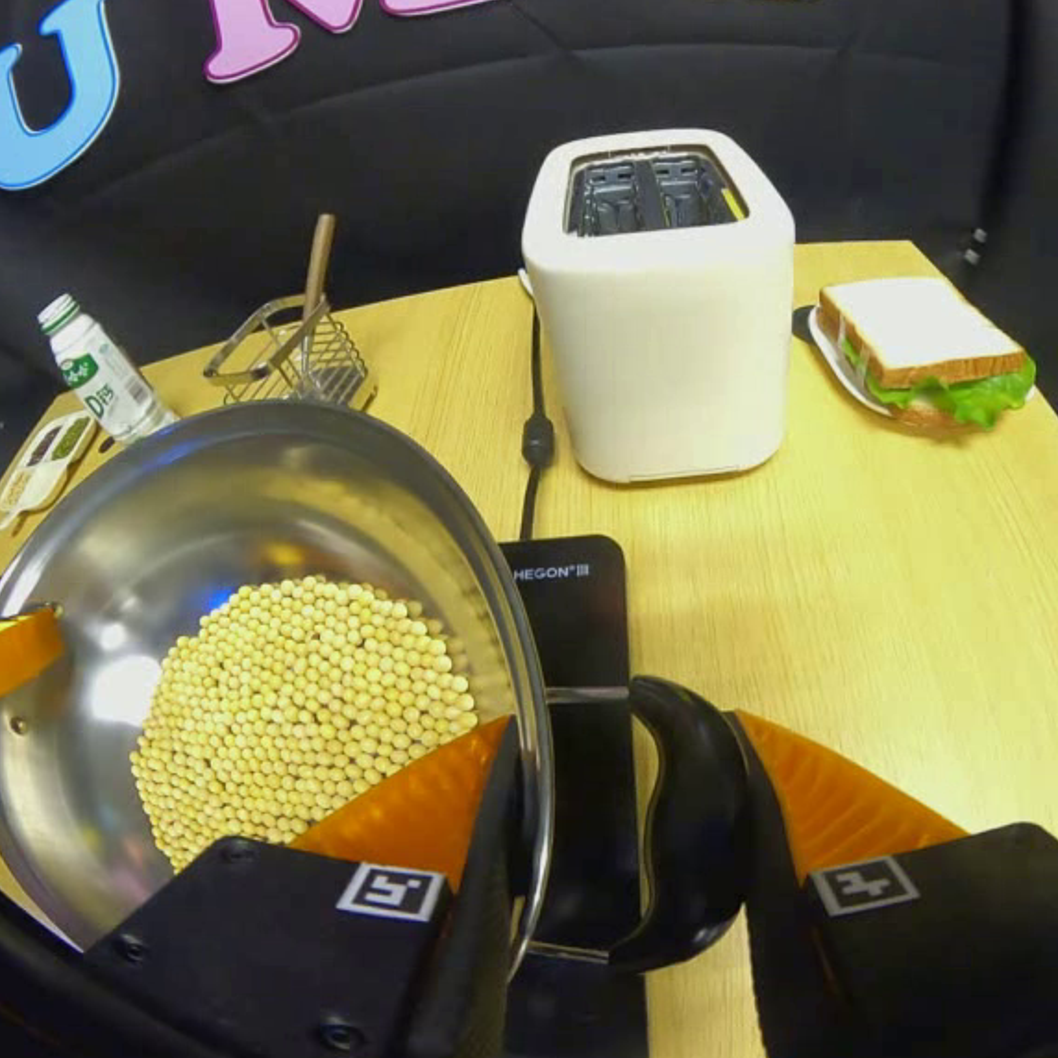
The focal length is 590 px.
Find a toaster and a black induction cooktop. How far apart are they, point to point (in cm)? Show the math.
Toaster: at (627, 270), depth: about 23.4 cm
Black induction cooktop: at (594, 896), depth: about 15.6 cm
Difference in the image plane: about 26.2 cm
Depth difference = 23.4 - 15.6 = 7.8 cm
Distance = sqrt(difference in the image plane^2 + depth difference^2) = sqrt(26.2^2 + 7.8^2) = 27.3 cm
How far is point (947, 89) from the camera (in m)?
0.532
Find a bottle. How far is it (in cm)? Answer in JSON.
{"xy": [110, 400], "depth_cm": 37.8}
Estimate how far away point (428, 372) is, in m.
0.476
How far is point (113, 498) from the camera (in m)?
0.186
